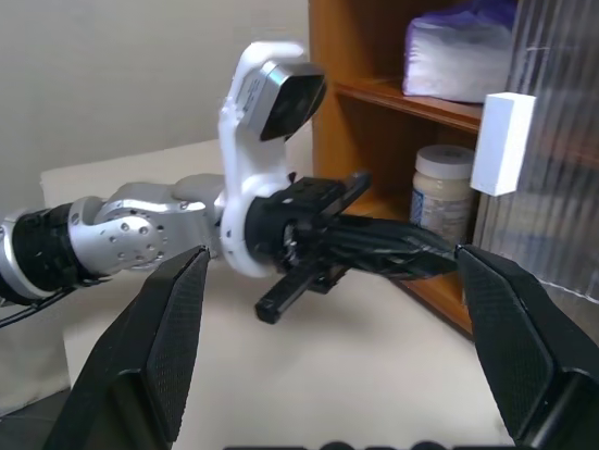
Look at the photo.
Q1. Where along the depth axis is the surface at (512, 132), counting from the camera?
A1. 24.7 cm

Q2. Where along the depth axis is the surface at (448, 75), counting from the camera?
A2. 33.9 cm

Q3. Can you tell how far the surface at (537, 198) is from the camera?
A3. 25.9 cm

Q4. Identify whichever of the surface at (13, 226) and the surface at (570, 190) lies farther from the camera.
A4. The surface at (13, 226)

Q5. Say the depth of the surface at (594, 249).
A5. 23.9 cm

